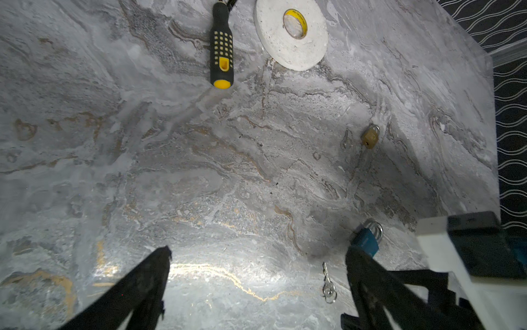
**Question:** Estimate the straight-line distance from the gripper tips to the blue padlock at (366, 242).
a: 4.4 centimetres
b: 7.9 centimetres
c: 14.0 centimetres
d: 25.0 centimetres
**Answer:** d: 25.0 centimetres

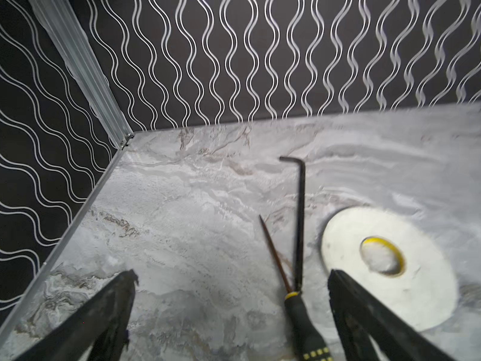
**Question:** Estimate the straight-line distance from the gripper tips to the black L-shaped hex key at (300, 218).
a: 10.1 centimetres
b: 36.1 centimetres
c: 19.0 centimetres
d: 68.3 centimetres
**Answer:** c: 19.0 centimetres

